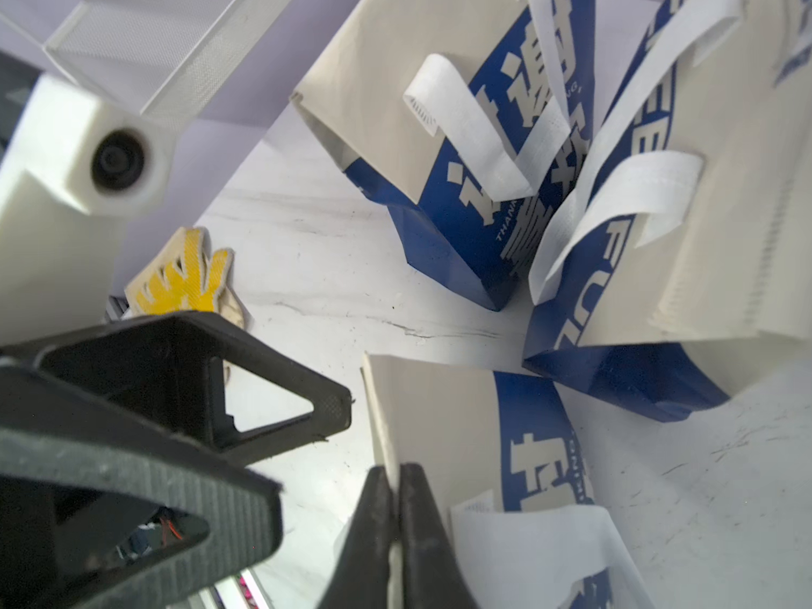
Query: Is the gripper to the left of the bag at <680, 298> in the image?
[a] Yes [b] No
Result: [a] Yes
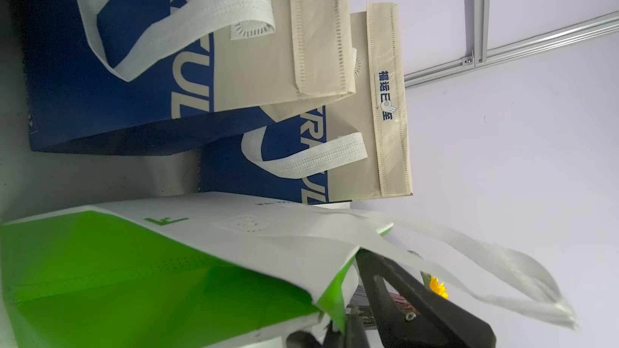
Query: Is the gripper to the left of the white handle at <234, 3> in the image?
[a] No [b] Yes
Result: [a] No
